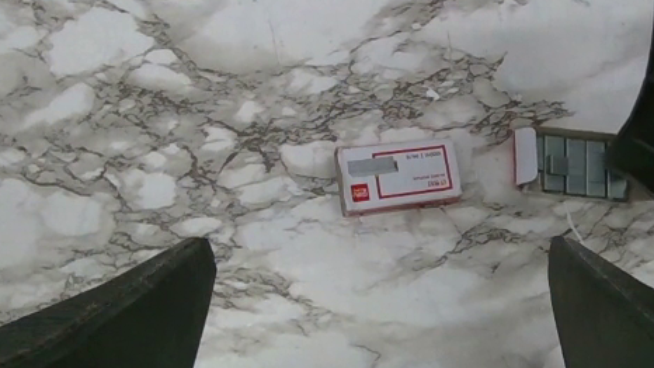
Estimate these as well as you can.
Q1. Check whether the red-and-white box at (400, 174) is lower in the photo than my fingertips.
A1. No.

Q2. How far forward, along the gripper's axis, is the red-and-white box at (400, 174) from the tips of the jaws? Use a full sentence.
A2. In the pointing direction, the distance still to close between the jaws and the red-and-white box at (400, 174) is 14.1 centimetres.

